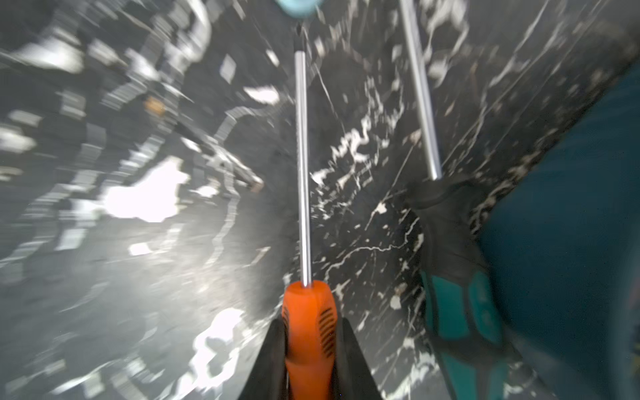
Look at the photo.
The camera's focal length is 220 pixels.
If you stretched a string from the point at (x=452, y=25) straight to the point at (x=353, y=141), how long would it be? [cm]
8.0 cm
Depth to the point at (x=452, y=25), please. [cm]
12.1 cm
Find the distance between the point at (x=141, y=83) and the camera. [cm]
11.1 cm
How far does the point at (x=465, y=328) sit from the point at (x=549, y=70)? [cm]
14.0 cm
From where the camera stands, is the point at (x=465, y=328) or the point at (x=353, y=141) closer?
the point at (x=465, y=328)
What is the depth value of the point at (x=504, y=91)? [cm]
12.4 cm
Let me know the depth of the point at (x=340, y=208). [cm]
12.0 cm
